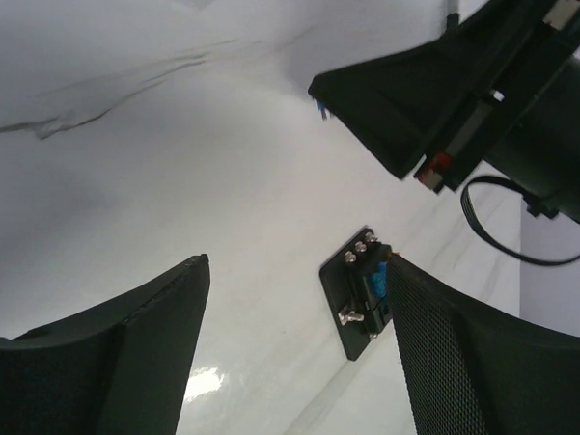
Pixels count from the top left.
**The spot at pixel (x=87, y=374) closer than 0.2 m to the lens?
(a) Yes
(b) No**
(a)

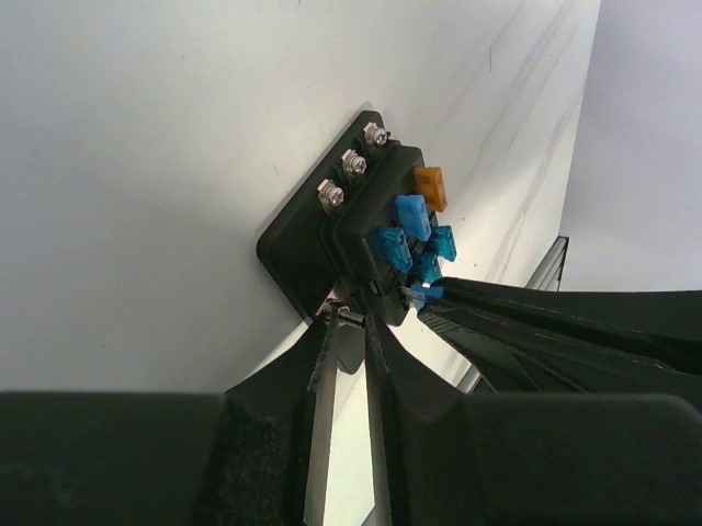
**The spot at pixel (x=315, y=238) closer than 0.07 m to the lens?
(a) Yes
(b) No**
(b)

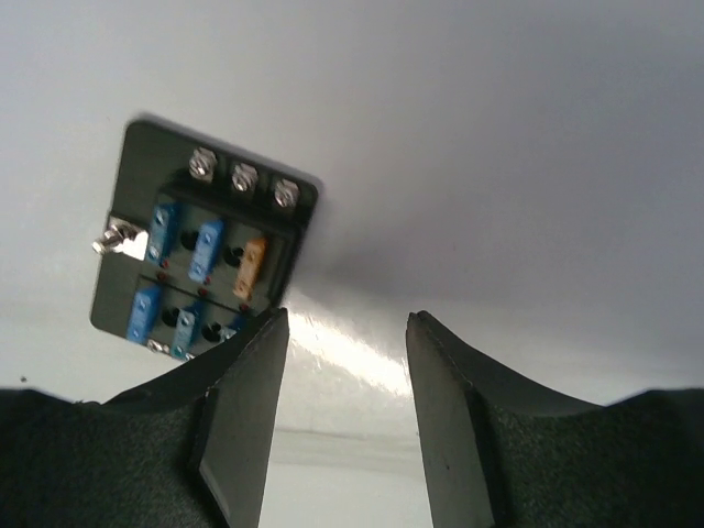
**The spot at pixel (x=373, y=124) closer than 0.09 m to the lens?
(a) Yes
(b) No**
(b)

